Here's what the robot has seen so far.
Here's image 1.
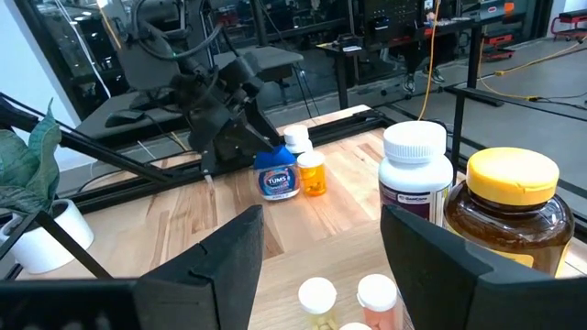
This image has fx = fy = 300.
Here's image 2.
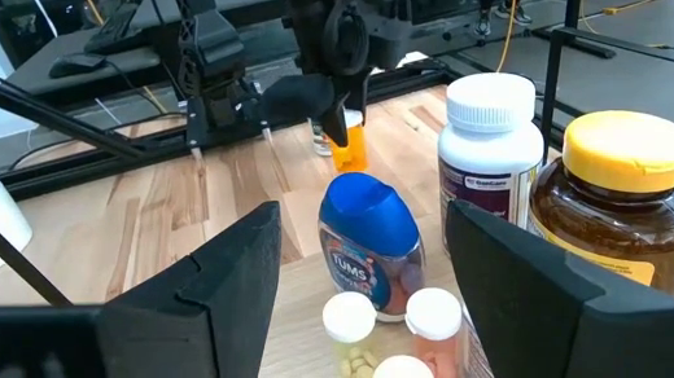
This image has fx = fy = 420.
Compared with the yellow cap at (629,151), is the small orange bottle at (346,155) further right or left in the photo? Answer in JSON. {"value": "left"}
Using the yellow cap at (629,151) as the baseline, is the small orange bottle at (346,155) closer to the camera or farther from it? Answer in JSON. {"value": "farther"}
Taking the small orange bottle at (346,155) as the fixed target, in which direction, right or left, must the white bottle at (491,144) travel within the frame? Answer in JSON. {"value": "left"}
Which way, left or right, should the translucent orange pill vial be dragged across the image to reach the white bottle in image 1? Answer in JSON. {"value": "right"}
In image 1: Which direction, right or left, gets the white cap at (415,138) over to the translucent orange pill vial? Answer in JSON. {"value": "left"}
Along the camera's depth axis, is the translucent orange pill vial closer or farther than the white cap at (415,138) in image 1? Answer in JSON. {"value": "farther"}
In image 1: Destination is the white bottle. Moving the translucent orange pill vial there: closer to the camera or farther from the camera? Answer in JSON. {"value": "closer"}
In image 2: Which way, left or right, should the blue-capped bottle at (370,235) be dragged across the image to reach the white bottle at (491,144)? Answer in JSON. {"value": "right"}
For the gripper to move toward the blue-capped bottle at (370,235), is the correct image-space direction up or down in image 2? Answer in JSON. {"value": "down"}
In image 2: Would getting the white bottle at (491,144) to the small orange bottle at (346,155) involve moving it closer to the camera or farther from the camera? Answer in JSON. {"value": "farther"}
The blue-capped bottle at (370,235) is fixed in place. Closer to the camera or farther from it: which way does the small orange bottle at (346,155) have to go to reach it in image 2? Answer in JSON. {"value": "closer"}
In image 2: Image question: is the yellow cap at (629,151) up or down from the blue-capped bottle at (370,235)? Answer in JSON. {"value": "up"}
